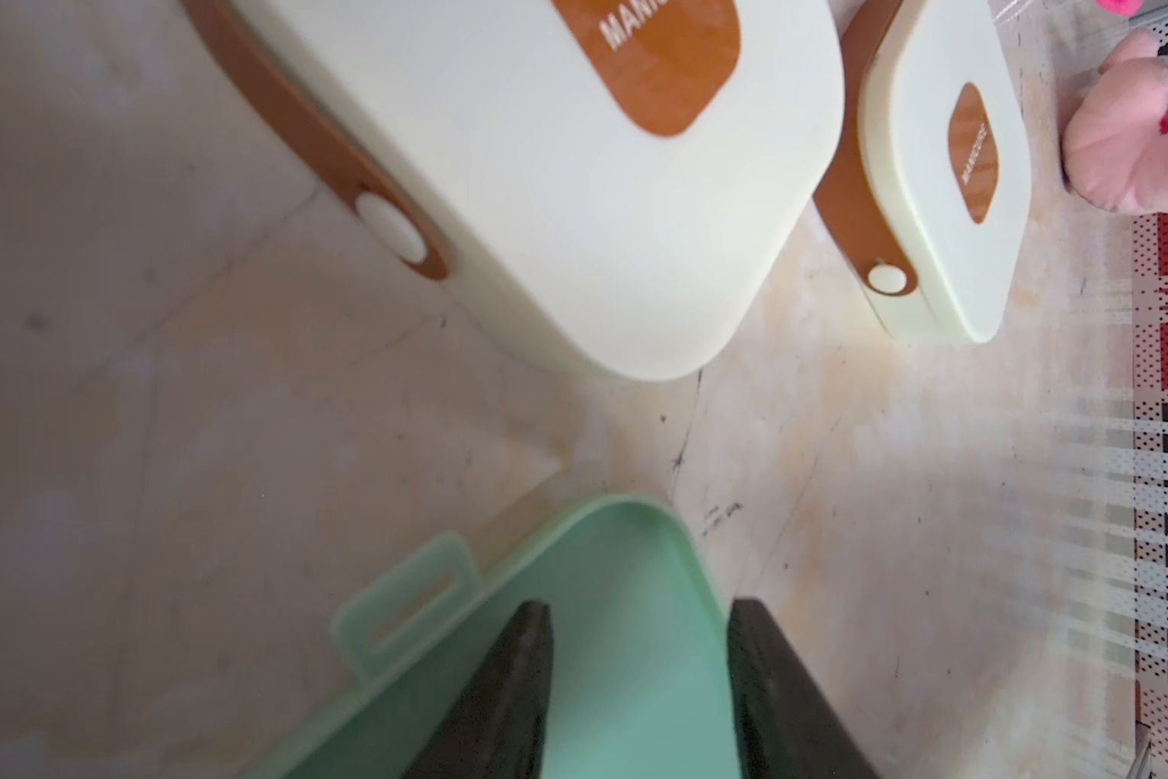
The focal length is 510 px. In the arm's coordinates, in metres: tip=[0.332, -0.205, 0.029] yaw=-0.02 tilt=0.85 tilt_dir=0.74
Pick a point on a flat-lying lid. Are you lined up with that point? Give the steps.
Flat-lying lid: at (609, 581)
Where the gripper would land if lowered straight down: (594, 604)
Error right in the image: about 0.004 m
Error up in the image: about 0.003 m
Image right, in the arm's axes = (cos(yaw), sin(yaw)) = (cos(-0.02), sin(-0.02)) = (1.000, -0.020)
Image up, in the arm's axes = (-sin(yaw), cos(yaw)) = (0.020, 1.000)
Move = error right * image right + error up * image up = 0.004 * (1.000, -0.020) + 0.003 * (0.020, 1.000) = (0.004, 0.003) m
Target = tip + move = (0.332, -0.205) + (0.004, 0.003) = (0.336, -0.202) m
Length of the move = sqrt(0.004^2 + 0.003^2) = 0.005 m
Lined up (within 0.02 m)? 0.005 < 0.02, so yes
